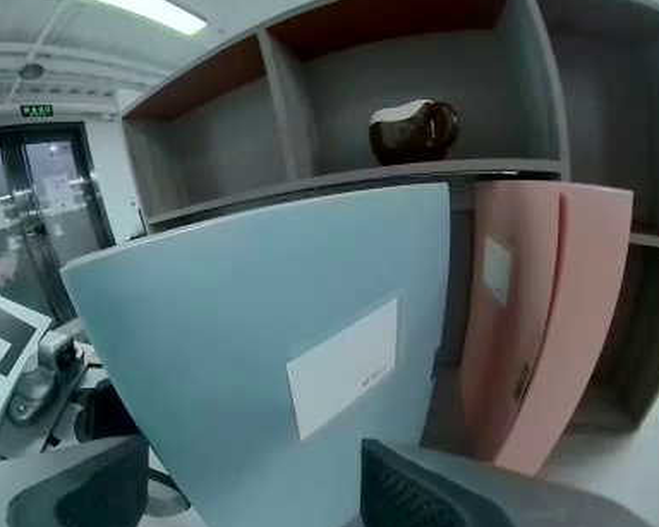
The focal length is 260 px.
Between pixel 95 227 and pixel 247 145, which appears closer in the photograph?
pixel 247 145

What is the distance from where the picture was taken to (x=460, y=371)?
430 millimetres

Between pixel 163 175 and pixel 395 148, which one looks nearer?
pixel 395 148

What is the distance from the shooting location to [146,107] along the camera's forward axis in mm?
384

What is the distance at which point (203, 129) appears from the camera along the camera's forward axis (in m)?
0.488

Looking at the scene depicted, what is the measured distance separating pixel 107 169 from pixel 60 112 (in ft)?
3.407

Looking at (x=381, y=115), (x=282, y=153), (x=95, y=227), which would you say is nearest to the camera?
(x=381, y=115)

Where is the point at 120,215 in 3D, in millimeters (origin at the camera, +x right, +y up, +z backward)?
(-2959, 856, -3022)

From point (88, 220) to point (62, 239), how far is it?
1.571 feet

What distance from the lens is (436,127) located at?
0.301 meters

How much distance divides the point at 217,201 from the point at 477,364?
446 mm

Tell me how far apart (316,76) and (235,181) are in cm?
24.6

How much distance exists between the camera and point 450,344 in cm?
45.7

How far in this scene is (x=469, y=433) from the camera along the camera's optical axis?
30.3 cm

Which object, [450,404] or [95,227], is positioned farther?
[95,227]

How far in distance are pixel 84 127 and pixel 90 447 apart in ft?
14.619

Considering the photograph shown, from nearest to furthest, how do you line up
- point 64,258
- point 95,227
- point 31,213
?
point 31,213 < point 64,258 < point 95,227

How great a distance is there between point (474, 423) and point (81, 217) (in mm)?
4267

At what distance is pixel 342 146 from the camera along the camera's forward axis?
1.452 feet

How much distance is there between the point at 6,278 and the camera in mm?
1505

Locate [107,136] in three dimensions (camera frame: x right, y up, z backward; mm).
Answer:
(-3011, 2064, -2775)

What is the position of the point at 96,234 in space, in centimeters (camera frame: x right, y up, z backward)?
(-321.8, 58.2, -275.7)

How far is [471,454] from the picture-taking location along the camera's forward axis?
0.272 metres
